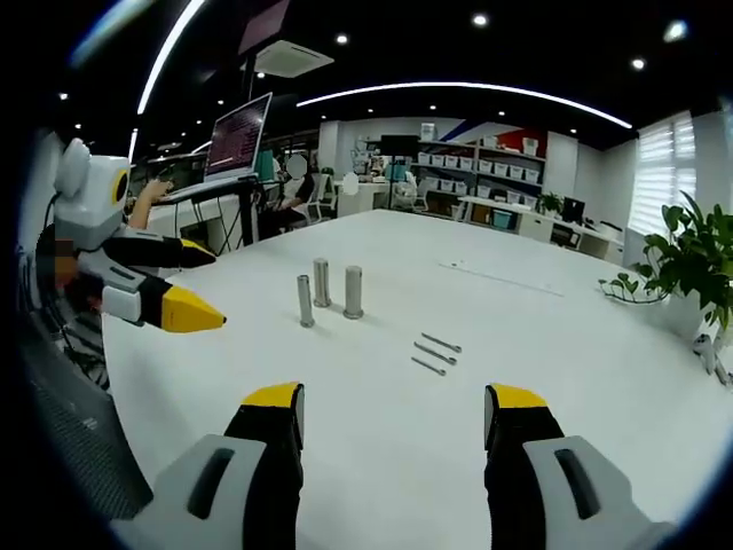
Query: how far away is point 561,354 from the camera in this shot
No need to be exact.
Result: 24 centimetres or so.
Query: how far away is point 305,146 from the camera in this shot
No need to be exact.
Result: 535 centimetres or so.
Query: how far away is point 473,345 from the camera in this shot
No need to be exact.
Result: 27 centimetres or so.
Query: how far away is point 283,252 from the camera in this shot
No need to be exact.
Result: 52 centimetres or so.
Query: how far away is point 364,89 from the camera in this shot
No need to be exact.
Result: 350 centimetres or so.
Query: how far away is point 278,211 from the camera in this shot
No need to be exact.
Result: 214 centimetres or so.
